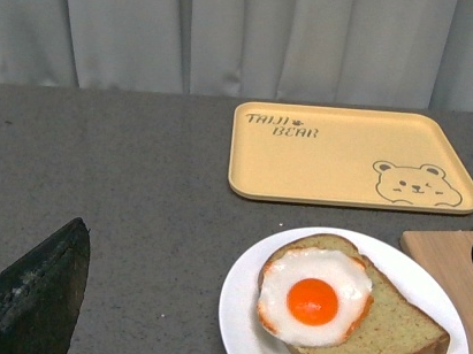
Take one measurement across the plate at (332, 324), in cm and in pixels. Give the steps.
Physical size ≈ 20.2 cm
Edge pixels: (220, 324), (462, 324)
Size in pixels = 462 - 220 = 242 px
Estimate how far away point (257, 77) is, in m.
0.741
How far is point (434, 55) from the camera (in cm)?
71.4
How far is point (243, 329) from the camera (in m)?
0.369
